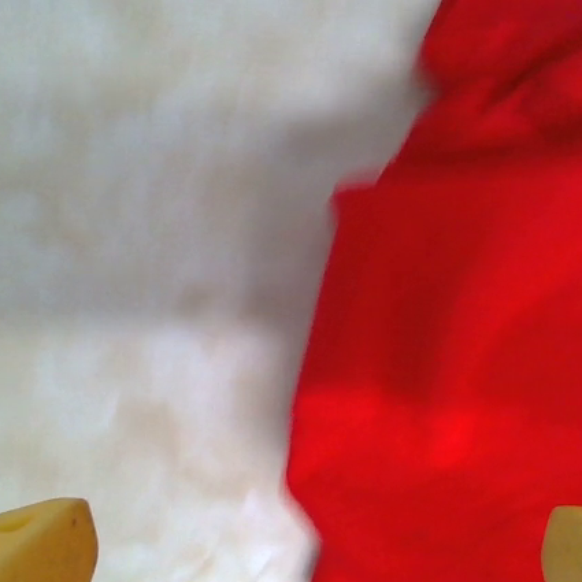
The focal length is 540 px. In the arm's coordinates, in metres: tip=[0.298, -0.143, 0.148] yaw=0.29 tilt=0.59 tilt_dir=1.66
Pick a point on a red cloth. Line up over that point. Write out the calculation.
Red cloth: at (530, 356)
Where the gripper would land: (281, 463)
Gap right in the picture ≈ 0.084 m
Gap up in the picture ≈ 0.039 m
Picture right, in the arm's axes = (cos(yaw), sin(yaw)) = (cos(0.29), sin(0.29)) = (0.958, 0.286)
Picture up, in the arm's axes = (-sin(yaw), cos(yaw)) = (-0.286, 0.958)
Move = gap right * picture right + gap up * picture up = 0.084 * (0.958, 0.286) + 0.039 * (-0.286, 0.958) = (0.069, 0.061) m
New position = tip + move = (0.298, -0.143) + (0.069, 0.061) = (0.367, -0.082) m
Distance to move = sqrt(0.069^2 + 0.061^2) = 0.092 m
Lined up to begin with (within 0.02 m)? 0.092 >= 0.02, so no
